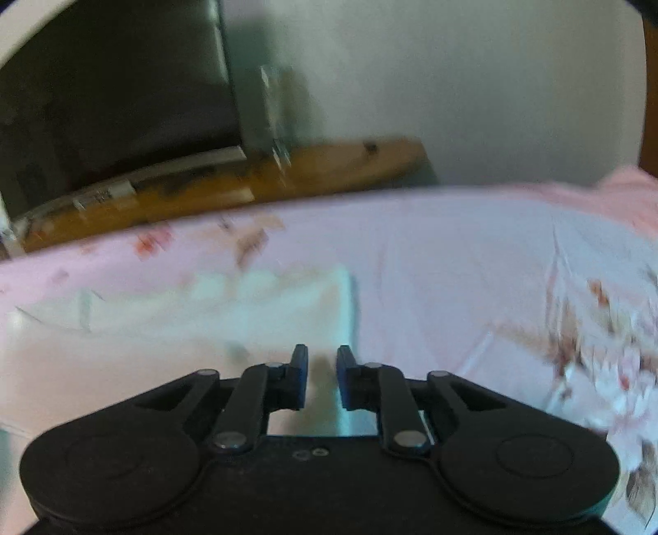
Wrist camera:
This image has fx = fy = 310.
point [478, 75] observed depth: 30 inches
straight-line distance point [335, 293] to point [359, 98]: 34 inches
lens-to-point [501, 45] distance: 27 inches
